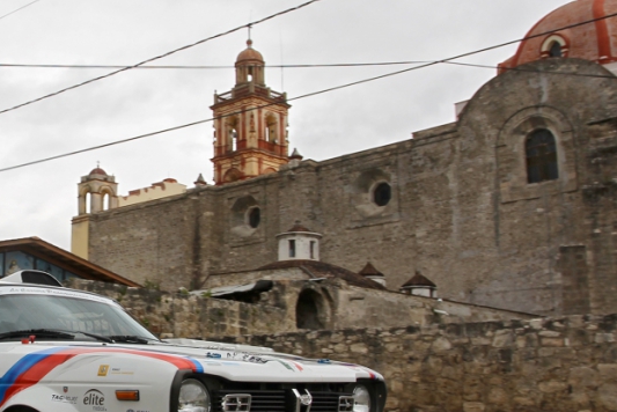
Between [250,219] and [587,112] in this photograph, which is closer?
[587,112]

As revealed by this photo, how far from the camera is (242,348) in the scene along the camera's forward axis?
5.18 meters

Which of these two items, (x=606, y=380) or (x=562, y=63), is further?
(x=562, y=63)

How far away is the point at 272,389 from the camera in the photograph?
13.8ft

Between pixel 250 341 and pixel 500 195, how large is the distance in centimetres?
3019

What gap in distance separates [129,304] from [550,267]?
2746cm

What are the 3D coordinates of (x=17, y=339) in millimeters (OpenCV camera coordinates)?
(-1643, 755, 4715)

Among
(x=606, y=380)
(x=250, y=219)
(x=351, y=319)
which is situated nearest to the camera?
(x=606, y=380)

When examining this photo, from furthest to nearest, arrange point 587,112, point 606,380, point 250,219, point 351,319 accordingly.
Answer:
point 250,219 → point 587,112 → point 351,319 → point 606,380

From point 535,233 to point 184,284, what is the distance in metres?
22.1

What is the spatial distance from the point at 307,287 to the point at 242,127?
43.9 meters

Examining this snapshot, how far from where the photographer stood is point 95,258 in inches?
2393

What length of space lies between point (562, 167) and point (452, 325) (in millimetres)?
31793

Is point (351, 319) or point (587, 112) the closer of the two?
point (351, 319)

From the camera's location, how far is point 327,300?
89.2ft

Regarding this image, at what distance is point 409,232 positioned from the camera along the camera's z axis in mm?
45803

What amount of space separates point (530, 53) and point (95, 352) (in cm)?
4679

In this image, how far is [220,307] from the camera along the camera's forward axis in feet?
62.8

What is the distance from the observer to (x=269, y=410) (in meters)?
4.16

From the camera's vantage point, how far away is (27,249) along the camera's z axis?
25.5m

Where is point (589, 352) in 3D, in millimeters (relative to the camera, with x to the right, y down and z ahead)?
(3136, 1658, 10052)

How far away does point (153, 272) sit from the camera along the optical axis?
2240 inches

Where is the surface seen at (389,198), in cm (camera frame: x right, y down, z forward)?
(429, -36, 4752)
